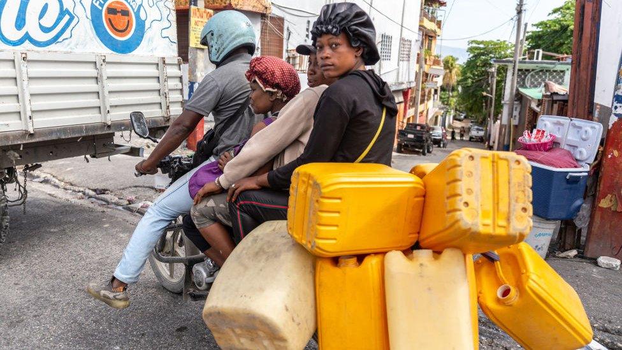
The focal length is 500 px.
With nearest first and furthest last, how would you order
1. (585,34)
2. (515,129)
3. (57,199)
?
(585,34)
(57,199)
(515,129)

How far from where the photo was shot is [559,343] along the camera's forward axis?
1.89 meters

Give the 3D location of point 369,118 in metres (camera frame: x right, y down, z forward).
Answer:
(0.25, -0.24, 2.11)

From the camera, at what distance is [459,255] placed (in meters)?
1.70

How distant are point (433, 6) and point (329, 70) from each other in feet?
134

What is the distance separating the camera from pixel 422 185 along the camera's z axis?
1794mm

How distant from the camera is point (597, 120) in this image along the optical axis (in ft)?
17.6

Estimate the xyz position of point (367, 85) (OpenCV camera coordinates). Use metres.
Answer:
(0.24, -0.39, 2.15)

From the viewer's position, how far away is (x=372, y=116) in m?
2.11

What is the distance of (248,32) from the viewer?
126 inches

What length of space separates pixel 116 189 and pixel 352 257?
6261 millimetres

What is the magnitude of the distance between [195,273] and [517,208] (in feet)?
6.95

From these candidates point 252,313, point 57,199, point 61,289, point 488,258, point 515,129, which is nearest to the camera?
point 252,313

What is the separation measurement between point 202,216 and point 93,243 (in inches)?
113

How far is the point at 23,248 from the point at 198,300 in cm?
243

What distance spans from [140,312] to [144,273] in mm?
756

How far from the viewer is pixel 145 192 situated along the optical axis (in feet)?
23.5

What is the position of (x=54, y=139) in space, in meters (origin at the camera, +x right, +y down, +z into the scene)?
(-2.50, -0.35, 4.86)

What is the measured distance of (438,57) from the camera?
1805 inches

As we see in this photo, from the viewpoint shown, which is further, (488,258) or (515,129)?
(515,129)

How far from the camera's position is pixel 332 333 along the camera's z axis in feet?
5.95

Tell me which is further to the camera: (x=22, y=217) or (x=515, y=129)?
(x=515, y=129)

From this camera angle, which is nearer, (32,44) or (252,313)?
(252,313)
